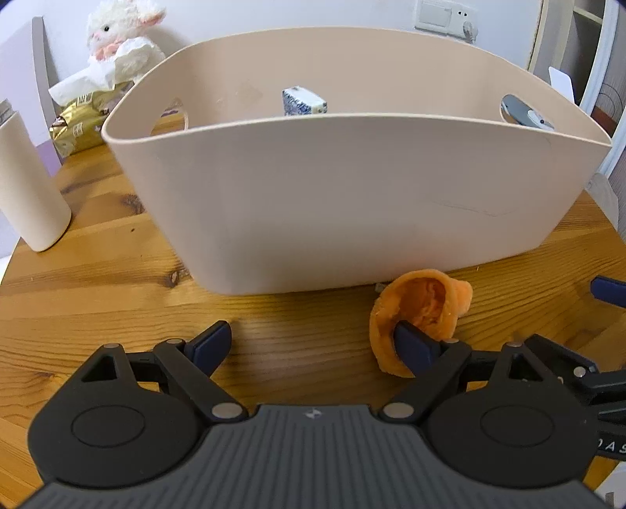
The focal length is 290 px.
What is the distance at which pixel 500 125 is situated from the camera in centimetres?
7.8

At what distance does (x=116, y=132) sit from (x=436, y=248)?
15.9 centimetres

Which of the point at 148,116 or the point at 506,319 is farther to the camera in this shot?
the point at 506,319

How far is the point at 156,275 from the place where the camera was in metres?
0.183

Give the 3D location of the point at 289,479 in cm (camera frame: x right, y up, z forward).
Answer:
(-0.4, -4.0, 4.0)

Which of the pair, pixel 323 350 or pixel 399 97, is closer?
pixel 323 350

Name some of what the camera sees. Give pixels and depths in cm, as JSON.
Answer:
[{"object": "wooden table", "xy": [117, 282], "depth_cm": 17.9}, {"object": "beige basket", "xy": [351, 195], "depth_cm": 10.1}]

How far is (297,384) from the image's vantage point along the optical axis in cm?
14.1

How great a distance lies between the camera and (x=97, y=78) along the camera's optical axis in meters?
0.271

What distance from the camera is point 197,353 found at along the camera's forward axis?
0.103 meters

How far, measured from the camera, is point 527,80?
17.0 centimetres

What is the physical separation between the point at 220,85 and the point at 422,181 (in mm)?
213

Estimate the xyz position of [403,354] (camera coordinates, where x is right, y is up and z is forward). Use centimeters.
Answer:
(4.0, -4.5, 12.1)

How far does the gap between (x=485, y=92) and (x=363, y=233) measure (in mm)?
243

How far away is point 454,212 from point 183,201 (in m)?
0.109

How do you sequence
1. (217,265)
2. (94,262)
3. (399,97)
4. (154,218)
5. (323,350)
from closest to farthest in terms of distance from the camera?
(154,218), (217,265), (323,350), (94,262), (399,97)

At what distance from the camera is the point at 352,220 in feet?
0.369

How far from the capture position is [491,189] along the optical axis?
106 mm
